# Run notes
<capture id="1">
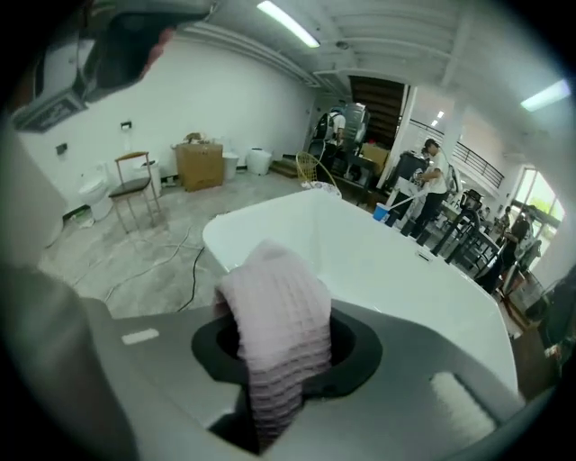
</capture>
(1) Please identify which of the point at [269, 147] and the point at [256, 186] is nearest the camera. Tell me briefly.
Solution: It looks like the point at [256, 186] is nearer.
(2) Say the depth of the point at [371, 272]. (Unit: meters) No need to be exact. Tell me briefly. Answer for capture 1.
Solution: Close to 0.7 metres.
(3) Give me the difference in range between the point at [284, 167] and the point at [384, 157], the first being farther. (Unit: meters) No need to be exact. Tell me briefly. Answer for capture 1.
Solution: By about 1.2 metres.
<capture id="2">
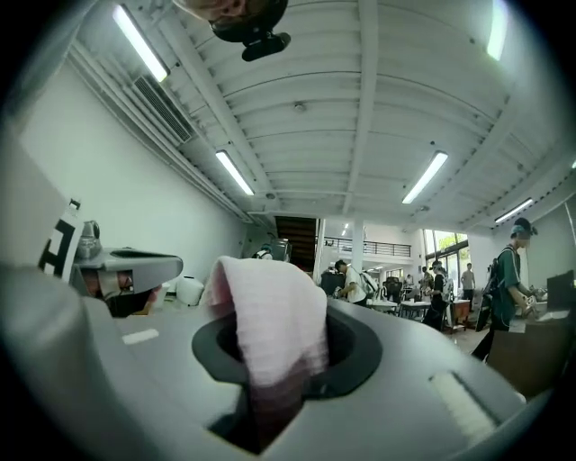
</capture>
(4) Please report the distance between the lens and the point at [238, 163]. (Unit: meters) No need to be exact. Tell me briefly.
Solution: 2.4 metres or so.
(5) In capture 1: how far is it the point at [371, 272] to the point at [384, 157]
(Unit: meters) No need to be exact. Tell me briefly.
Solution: Straight line: 2.4 metres.
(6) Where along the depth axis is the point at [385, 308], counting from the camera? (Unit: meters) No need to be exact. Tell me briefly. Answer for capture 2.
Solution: Maybe 2.1 metres.
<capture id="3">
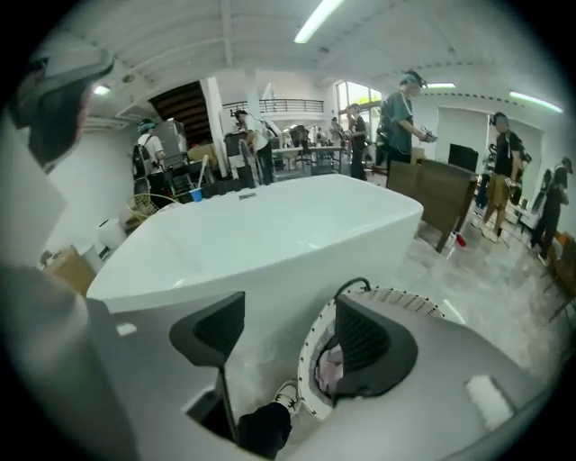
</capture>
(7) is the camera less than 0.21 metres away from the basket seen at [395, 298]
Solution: No.
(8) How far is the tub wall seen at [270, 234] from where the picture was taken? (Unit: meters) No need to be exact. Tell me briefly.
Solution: Around 0.9 metres.
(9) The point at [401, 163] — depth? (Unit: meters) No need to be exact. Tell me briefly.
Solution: Close to 1.1 metres.
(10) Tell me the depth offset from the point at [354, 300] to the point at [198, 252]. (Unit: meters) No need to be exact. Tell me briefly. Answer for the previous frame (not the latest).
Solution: Close to 0.9 metres.
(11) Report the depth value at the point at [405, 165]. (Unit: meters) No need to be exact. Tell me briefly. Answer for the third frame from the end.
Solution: The camera is 2.0 metres from the point at [405, 165].
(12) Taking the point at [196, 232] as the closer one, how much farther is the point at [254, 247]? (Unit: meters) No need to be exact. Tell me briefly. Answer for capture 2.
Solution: By about 1.9 metres.
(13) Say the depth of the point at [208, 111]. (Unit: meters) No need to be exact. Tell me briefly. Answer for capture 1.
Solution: Roughly 1.7 metres from the viewpoint.
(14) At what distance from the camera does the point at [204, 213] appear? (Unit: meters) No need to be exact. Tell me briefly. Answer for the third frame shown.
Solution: Looks like 0.8 metres.
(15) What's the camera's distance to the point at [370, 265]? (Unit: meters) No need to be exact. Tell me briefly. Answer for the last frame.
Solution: 0.5 metres from the camera.
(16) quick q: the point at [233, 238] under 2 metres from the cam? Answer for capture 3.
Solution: Yes.
